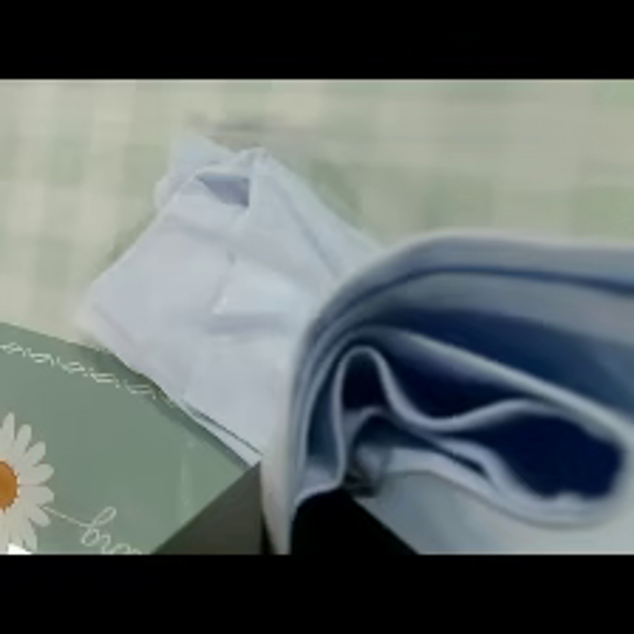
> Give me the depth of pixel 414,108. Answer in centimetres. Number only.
39.0
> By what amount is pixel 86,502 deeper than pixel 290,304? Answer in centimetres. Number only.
9.3
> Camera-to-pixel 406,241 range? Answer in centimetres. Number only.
38.9
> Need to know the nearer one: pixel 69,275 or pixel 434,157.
pixel 434,157
